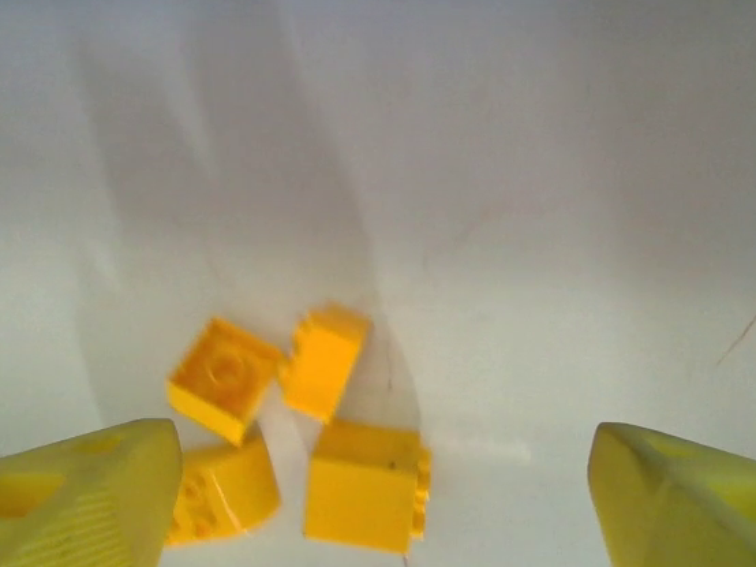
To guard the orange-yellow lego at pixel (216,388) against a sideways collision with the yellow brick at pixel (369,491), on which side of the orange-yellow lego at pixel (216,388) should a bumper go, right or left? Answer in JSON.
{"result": "right"}
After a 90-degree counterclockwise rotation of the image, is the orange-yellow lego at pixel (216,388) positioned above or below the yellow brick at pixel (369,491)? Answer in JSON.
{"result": "below"}
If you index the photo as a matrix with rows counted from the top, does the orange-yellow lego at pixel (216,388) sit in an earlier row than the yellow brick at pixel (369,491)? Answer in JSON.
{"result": "yes"}
